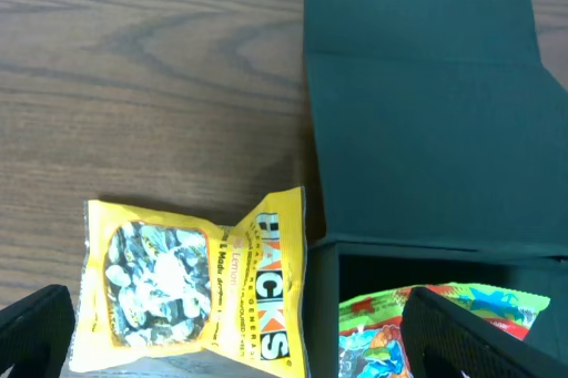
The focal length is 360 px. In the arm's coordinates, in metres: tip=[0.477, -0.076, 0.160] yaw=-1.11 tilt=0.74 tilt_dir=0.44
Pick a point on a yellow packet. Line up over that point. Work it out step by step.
Yellow packet: pixel (193, 283)
Going straight down, the gripper lands at: (229, 292)
Gap right in the image ≈ -0.023 m
Gap up in the image ≈ 0.006 m
Image right, in the arm's axes = (cos(yaw), sin(yaw)) = (cos(-1.11), sin(-1.11)) = (0.445, -0.896)
Image up, in the arm's axes = (-sin(yaw), cos(yaw)) = (0.896, 0.445)
Move = gap right × image right + gap up × image up = -0.023 × (0.445, -0.896) + 0.006 × (0.896, 0.445) = (-0.005, 0.023) m
Target = tip + move = (0.477, -0.076) + (-0.005, 0.023) = (0.472, -0.053) m
Length of the move = √((-0.005)² + 0.023²) = 0.024 m
Lined up before moving (within 0.02 m)? 0.024 ≥ 0.02, so no
